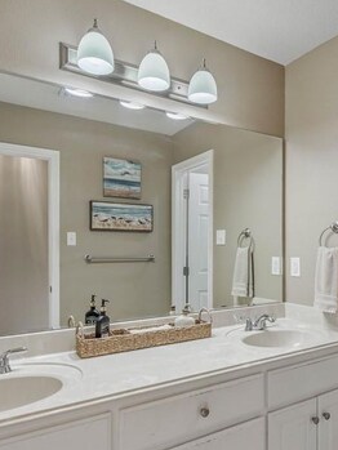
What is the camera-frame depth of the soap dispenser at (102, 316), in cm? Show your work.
Edges: (102, 298), (102, 338)
True span across the view: about 17.5 cm
Span in the image = 338 - 298 = 40 px
Focal length: about 350 px
Distance from the camera = focal length * true span / span in the image = 350 * 17.5 / 40 = 153.1 cm
